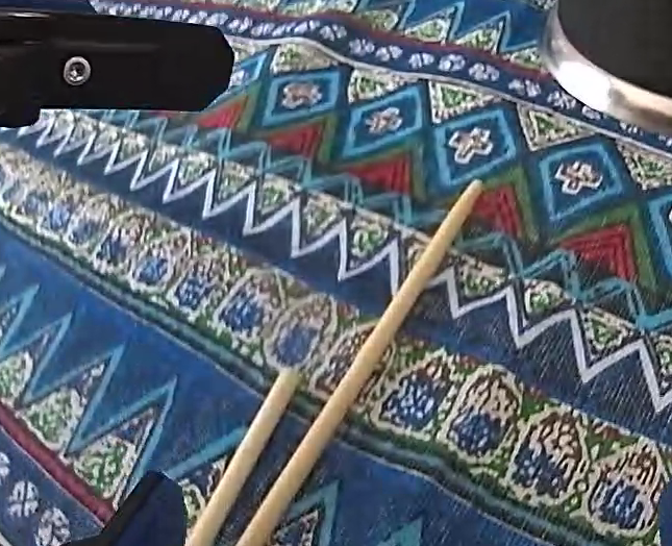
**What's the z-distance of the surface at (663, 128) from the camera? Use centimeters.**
Roughly 19.8 cm

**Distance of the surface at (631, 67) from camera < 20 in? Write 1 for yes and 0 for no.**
1

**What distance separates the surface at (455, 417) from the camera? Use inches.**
Roughly 5.7 in

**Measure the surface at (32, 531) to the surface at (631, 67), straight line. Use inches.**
Roughly 9.2 in

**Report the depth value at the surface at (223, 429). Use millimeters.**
Roughly 154 mm

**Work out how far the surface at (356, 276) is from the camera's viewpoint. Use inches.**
Roughly 7.0 in

